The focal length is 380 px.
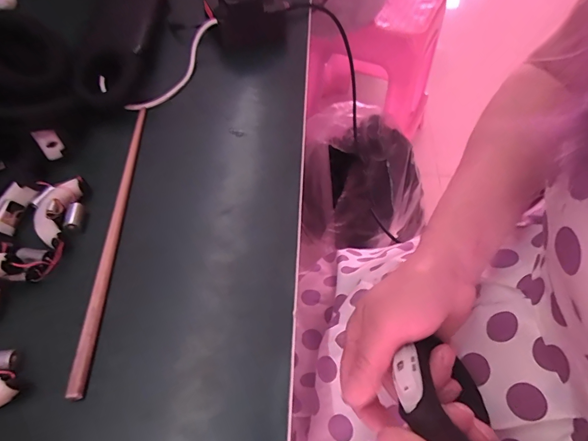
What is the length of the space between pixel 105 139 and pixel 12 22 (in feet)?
0.407

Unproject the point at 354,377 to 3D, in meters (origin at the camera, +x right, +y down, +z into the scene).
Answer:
(0.036, 0.093, 0.223)

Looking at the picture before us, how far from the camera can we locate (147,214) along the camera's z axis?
0.457 meters

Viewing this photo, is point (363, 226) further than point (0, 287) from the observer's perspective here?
Yes

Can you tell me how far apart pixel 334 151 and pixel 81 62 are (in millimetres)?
772

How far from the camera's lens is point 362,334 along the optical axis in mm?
226

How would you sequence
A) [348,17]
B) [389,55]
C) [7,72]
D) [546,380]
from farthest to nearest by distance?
1. [389,55]
2. [348,17]
3. [7,72]
4. [546,380]

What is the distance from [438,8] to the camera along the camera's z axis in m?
1.067

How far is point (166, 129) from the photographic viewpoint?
432 millimetres

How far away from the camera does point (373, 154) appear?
3.333ft

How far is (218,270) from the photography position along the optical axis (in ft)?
1.759

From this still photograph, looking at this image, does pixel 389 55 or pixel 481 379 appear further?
pixel 389 55

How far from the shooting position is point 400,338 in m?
0.216

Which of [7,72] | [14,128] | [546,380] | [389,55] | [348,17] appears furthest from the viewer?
[389,55]

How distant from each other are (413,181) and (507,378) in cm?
80.6

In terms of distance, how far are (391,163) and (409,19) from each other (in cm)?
38.0

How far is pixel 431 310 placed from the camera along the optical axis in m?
0.223

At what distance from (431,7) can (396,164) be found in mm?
471

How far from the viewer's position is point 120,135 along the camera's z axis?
0.351 m

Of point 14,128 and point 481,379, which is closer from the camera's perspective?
point 481,379

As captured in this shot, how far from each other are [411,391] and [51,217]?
10.27 inches

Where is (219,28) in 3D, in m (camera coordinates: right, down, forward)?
(-0.082, -0.213, 0.415)

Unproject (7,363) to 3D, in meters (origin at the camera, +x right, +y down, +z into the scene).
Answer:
(-0.162, 0.081, 0.213)
